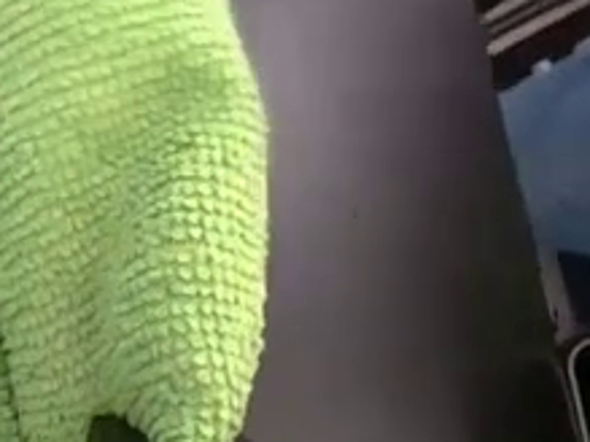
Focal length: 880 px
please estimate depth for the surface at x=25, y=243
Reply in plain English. Relative to the camera, the surface at x=25, y=243 sits at a depth of 11.7 cm.
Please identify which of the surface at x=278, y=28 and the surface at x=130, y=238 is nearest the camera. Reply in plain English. Of the surface at x=278, y=28 and the surface at x=130, y=238, the shallower in depth is the surface at x=130, y=238.
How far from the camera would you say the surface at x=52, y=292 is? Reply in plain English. From where the picture was taken, the surface at x=52, y=292 is about 11.4 cm away.
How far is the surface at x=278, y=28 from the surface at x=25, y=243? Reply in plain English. The estimated distance from the surface at x=25, y=243 to the surface at x=278, y=28 is 11.5 cm.
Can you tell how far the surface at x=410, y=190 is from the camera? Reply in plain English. The picture puts the surface at x=410, y=190 at a depth of 23.7 cm.
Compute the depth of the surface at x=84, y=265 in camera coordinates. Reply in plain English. The camera's distance to the surface at x=84, y=265 comes out to 11.3 cm.
